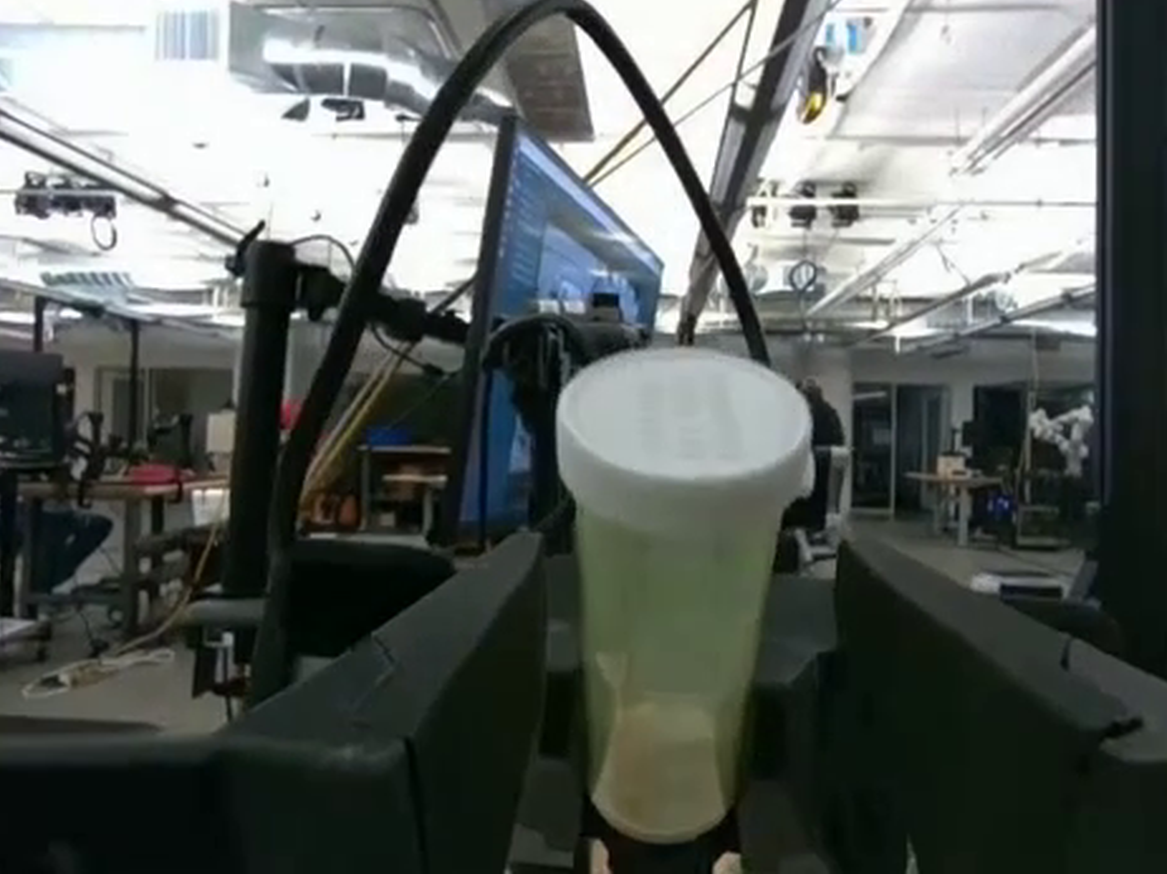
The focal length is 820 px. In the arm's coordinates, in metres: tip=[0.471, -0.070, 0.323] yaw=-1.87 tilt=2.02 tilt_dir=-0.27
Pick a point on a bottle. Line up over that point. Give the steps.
Bottle: at (675, 594)
Going straight down, the gripper lands at: (687, 766)
Error right in the image: about -0.004 m
Error up in the image: about -0.021 m (as if seen from straight overhead; perspective puts the point's pixel above the landing spot)
Image right, in the arm's axes = (cos(yaw), sin(yaw)) = (cos(-1.87), sin(-1.87)) = (-0.295, -0.956)
Image up, in the arm's axes = (-sin(yaw), cos(yaw)) = (0.956, -0.295)
Move = error right * image right + error up * image up = -0.004 * (-0.295, -0.956) + (-0.021) * (0.956, -0.295) = (-0.019, 0.010) m
Target = tip + move = (0.471, -0.070) + (-0.019, 0.010) = (0.452, -0.060) m
Distance to move = sqrt((-0.019)^2 + 0.010^2) = 0.021 m
Lined up before the move (within 0.02 m)? 0.021 >= 0.02, so no
